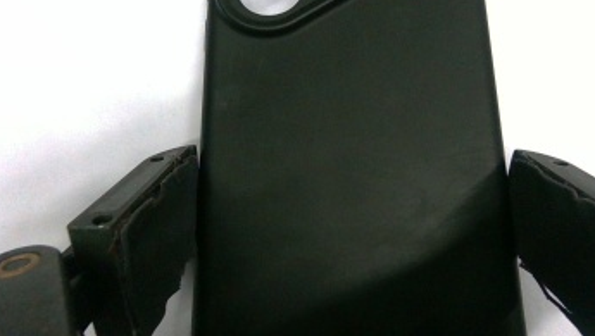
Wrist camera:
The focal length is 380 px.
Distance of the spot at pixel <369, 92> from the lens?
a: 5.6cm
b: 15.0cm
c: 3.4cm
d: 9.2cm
d
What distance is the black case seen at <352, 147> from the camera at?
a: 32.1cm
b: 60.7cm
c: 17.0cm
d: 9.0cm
d
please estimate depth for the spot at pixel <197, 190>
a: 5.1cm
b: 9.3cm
b
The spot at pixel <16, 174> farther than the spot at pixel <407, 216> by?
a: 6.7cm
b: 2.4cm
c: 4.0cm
b
